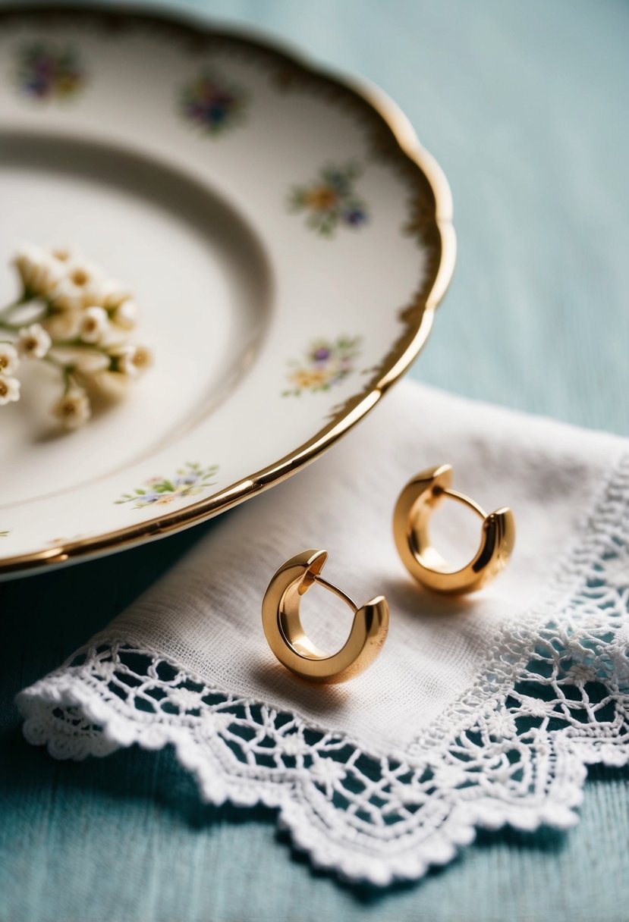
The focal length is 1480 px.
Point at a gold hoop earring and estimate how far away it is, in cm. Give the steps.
Pixel: (295, 634)
Opposite edges: (271, 581), (366, 667)
Size in pixels = √((366 − 271)² + (667 − 581)²) = 128 px
Actual size ≈ 1.6 cm
Depth = focal length × actual size ÷ size in pixels = 1480 × 1.6 ÷ 128 = 18.5 cm
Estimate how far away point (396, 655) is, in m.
0.19
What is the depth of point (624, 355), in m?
0.25
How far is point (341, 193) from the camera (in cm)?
25.6
